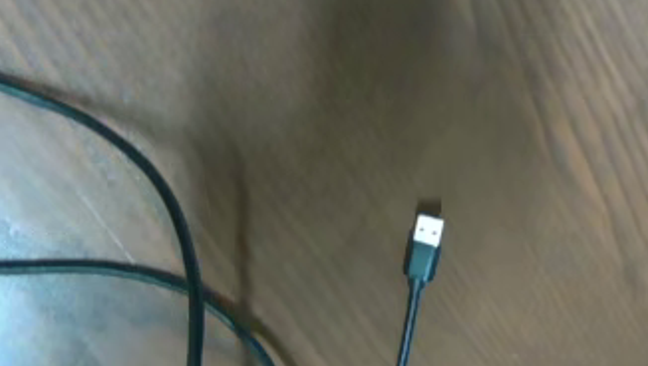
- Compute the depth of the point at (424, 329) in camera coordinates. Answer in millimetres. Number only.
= 309
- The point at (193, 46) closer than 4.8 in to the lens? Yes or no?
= No
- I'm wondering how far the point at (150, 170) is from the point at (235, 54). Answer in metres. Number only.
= 0.060
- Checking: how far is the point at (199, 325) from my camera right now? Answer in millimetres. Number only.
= 274
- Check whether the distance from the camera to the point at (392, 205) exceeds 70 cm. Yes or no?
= No
